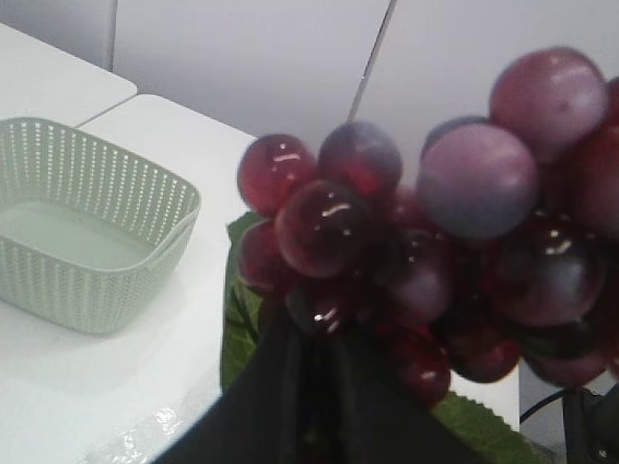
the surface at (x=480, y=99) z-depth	77.1 cm
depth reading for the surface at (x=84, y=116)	68.7 cm
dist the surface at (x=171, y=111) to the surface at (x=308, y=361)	72.3 cm
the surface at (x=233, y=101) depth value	83.7 cm
